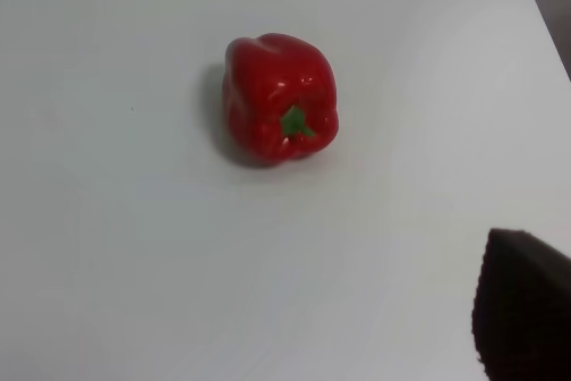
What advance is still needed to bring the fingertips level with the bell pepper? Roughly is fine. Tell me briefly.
Roughly 29 centimetres.
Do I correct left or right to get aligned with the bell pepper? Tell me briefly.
The bell pepper? right.
